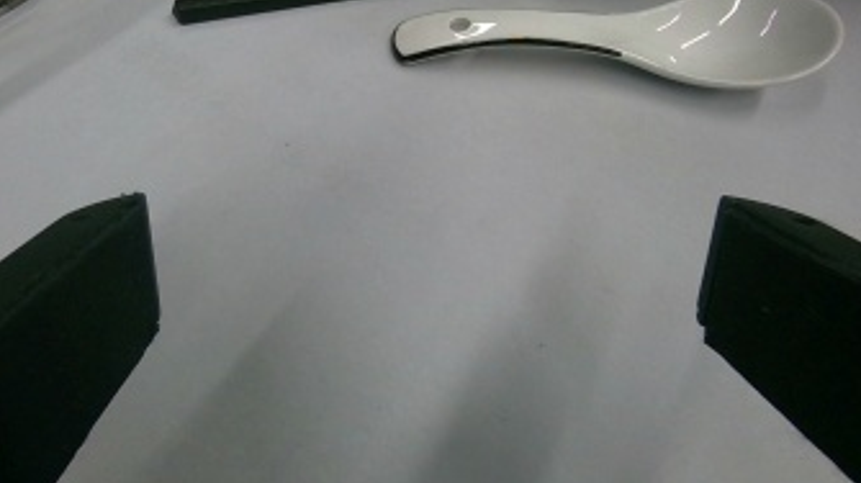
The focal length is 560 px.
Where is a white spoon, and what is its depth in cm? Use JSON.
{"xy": [746, 37], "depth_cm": 17.6}
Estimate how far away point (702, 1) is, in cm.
18.1
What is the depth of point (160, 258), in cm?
13.0
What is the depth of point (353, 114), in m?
0.16
